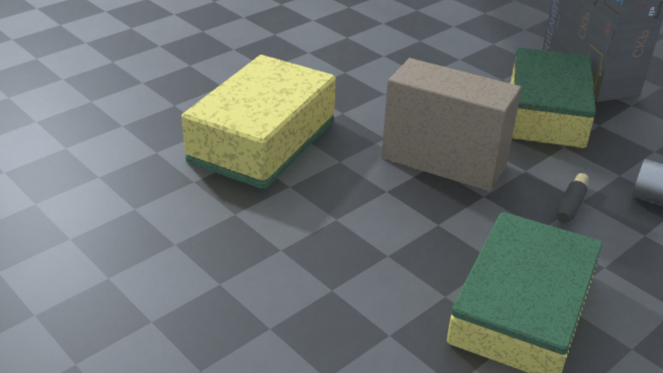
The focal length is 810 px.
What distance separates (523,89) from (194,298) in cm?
29.3

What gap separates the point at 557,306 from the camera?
428mm

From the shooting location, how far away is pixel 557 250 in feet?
1.52

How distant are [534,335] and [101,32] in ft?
1.61

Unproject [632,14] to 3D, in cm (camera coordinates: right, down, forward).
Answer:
(22.5, -12.9, 61.2)

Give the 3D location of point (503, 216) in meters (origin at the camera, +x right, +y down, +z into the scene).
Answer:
(0.103, 0.018, 0.488)

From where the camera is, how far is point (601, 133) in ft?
2.02

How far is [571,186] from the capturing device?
0.54 m

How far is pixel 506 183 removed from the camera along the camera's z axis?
562mm

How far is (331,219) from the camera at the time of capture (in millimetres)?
524

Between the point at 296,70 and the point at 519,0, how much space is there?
0.32m

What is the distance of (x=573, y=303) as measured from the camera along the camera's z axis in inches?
16.94

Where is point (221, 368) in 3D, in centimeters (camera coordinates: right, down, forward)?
(-5.7, 9.5, 42.2)

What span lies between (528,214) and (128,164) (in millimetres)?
274

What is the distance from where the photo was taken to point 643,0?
607mm

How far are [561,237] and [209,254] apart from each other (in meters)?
0.21

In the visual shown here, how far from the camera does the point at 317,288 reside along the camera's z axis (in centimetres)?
47.2

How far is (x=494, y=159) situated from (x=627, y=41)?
17.5cm
